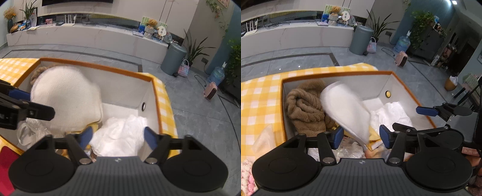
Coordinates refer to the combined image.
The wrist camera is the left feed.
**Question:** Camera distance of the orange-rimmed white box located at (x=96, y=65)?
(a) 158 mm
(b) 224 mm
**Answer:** b

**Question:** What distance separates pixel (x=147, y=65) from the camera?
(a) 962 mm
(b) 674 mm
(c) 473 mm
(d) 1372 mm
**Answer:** d

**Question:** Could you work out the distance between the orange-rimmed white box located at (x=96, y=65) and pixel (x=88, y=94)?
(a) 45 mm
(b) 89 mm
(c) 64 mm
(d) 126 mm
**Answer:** c

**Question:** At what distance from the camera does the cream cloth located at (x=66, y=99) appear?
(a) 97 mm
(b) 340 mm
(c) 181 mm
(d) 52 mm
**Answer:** c

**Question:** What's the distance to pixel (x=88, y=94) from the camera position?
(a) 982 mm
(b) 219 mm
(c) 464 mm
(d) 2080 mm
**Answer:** b

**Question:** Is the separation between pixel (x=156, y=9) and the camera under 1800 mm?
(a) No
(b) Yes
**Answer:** b

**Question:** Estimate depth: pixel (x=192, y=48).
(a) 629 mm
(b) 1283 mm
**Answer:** b

